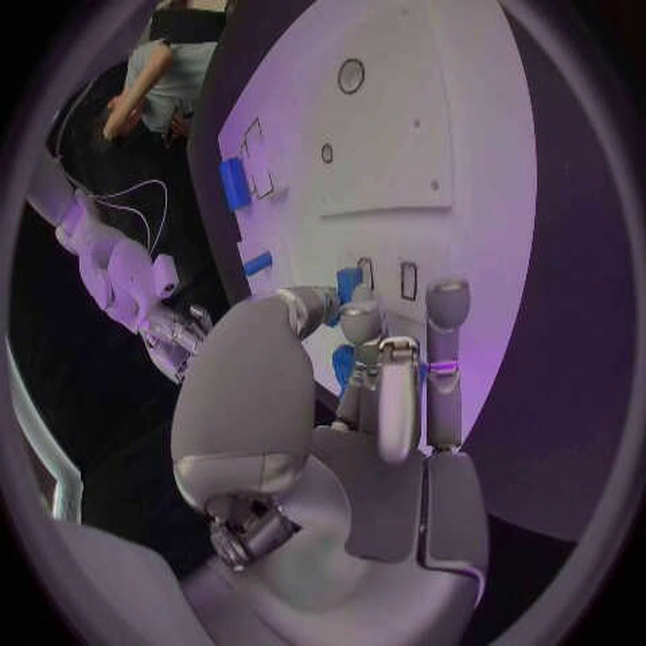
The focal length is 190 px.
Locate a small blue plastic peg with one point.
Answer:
(349, 284)

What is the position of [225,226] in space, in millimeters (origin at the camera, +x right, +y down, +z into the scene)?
(-230, -176, 365)

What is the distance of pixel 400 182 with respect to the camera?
0.097 metres

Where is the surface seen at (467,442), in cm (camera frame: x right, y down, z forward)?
(14.7, 10.0, 14.2)

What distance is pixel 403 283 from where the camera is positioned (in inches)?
5.03

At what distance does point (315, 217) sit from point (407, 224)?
9.0cm

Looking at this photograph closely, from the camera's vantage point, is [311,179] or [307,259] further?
[307,259]

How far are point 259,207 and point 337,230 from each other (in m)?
0.141

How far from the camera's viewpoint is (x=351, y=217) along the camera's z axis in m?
0.140

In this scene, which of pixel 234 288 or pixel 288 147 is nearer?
pixel 288 147

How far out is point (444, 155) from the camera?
72 millimetres

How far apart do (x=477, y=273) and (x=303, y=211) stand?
159 mm

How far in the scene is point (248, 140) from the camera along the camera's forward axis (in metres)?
0.162

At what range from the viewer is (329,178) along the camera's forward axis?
0.430 ft

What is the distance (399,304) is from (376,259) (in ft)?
0.111

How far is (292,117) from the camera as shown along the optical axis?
0.126 meters

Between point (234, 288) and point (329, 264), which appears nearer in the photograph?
point (329, 264)

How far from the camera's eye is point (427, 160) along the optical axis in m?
0.080
